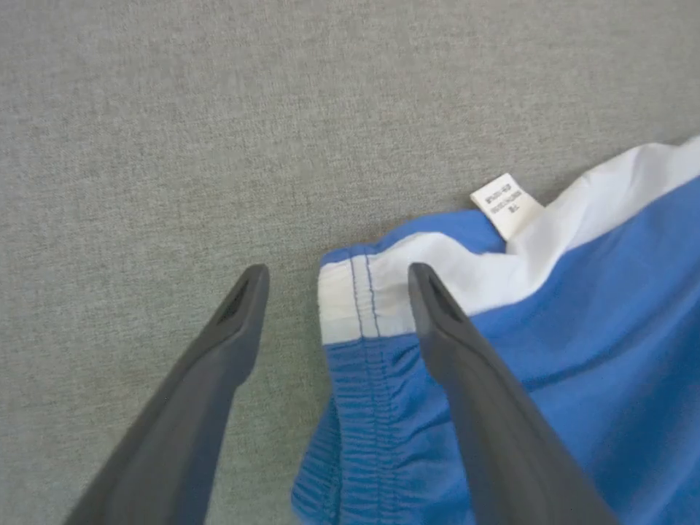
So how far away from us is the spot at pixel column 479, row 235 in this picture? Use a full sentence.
The spot at pixel column 479, row 235 lies at roughly 15.1 centimetres from the camera.
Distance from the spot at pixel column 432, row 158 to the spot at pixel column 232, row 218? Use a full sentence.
The straight-line distance between the spot at pixel column 232, row 218 and the spot at pixel column 432, row 158 is 8.8 centimetres.
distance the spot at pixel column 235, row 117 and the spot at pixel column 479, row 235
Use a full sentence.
A string stretched from the spot at pixel column 235, row 117 to the spot at pixel column 479, row 235 would measure 11.2 centimetres.
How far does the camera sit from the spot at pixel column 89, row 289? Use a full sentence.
The distance between the lens and the spot at pixel column 89, row 289 is 14.2 centimetres.
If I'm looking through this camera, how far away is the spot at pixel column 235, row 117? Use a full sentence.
The distance from the camera to the spot at pixel column 235, row 117 is 14.7 centimetres.
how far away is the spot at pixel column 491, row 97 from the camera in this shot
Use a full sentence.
The estimated depth of the spot at pixel column 491, row 97 from the camera is 15.8 centimetres.
